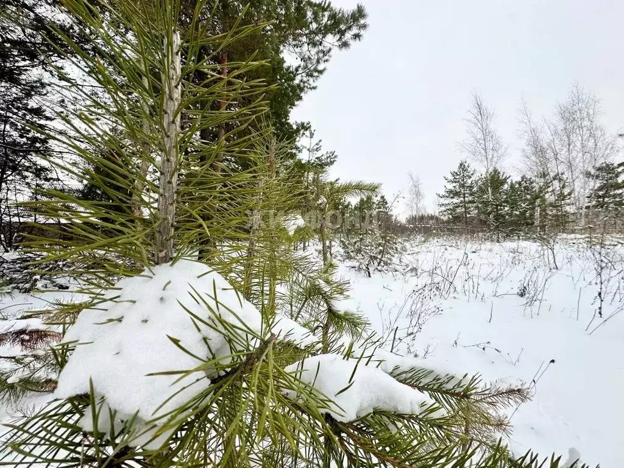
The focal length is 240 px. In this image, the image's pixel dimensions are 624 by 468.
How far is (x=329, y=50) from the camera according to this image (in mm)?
5395

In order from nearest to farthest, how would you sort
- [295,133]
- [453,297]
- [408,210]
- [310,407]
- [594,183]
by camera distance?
[310,407] < [453,297] < [295,133] < [594,183] < [408,210]

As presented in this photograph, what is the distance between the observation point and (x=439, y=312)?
13.6ft

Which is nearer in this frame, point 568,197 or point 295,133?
point 295,133

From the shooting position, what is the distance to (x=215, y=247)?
2.36 feet

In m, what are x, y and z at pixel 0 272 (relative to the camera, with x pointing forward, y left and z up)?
(3.63, 4.63, -0.58)

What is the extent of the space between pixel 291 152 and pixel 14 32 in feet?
10.7

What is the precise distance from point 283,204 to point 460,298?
16.6 ft

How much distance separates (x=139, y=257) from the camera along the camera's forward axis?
0.55 metres

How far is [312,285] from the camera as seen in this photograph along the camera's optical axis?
4.99ft

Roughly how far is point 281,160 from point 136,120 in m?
1.65

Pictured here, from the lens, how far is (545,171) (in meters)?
14.9

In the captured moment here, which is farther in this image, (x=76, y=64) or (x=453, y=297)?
(x=453, y=297)

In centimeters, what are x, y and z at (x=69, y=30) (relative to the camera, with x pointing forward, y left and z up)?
(264, 262, 220)

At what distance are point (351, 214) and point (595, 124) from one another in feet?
51.9

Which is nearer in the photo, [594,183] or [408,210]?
[594,183]

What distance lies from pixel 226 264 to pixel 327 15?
19.3ft

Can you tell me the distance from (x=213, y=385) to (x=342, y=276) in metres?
1.85

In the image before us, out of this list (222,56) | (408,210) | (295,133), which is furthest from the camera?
(408,210)

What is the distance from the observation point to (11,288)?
3734mm

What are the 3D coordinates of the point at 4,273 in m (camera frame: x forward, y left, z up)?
(3.63, 4.57, -0.58)

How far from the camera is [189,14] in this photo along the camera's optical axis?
140 inches

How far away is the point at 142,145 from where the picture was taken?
608 mm
